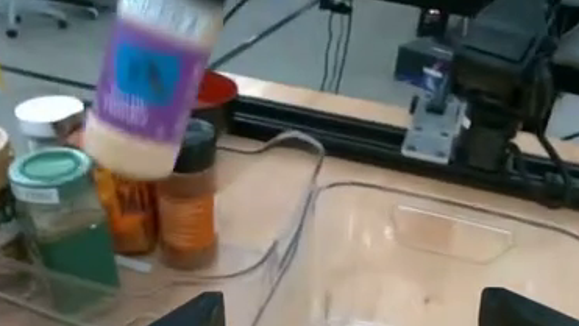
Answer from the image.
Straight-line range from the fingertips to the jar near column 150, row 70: 6.0 inches.
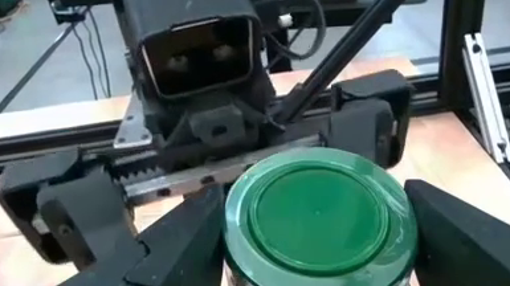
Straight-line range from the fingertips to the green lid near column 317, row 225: 0.8 inches.
